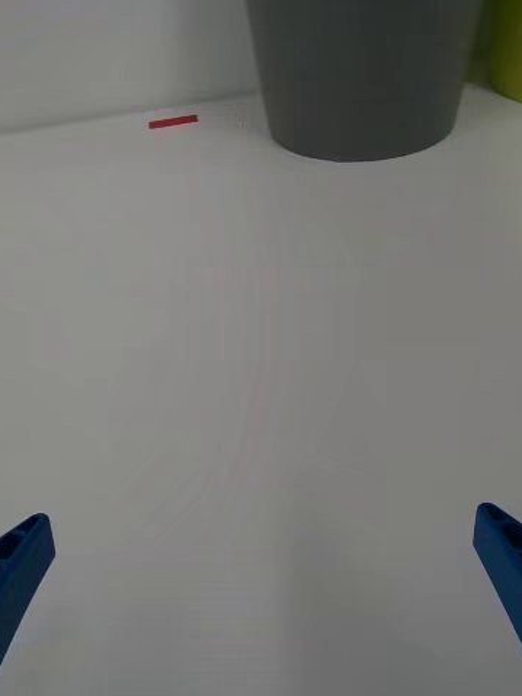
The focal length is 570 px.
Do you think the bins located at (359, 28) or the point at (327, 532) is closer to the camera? The point at (327, 532).
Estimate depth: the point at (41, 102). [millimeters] 550 mm.
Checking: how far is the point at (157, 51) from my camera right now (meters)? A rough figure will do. 0.53 m.
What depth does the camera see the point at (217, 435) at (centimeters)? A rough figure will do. 25 cm.
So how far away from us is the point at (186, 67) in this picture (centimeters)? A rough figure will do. 54 cm.
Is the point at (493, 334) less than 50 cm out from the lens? Yes.
